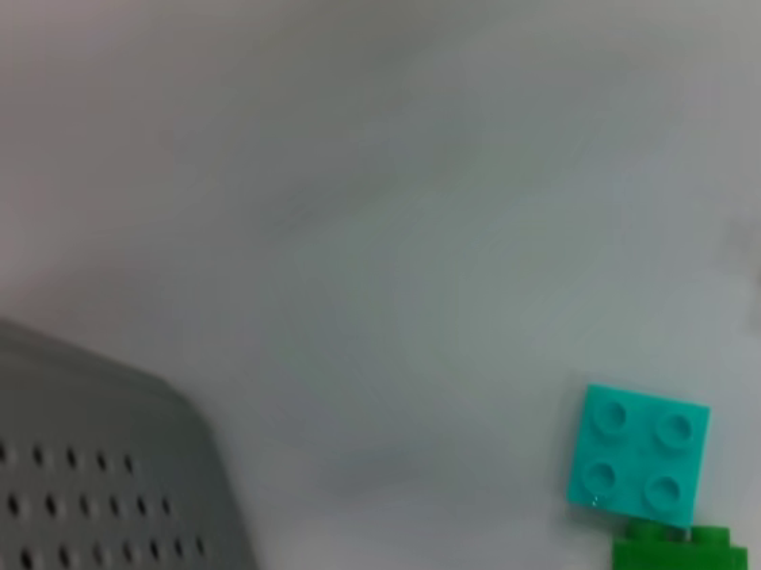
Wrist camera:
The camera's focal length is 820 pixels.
Q: To tow the teal block located at column 639, row 450 closer to the centre of the photo, which side of it should the rope be tied to, left or right?
A: Left
Q: Which side should I shove the teal block located at column 639, row 450 from, left or right, so it slides out of the frame across the more distant side edge?
A: Right
Q: Rotating the image by a full turn, which half holds the green block located at column 657, row 554, left or right?
A: Right
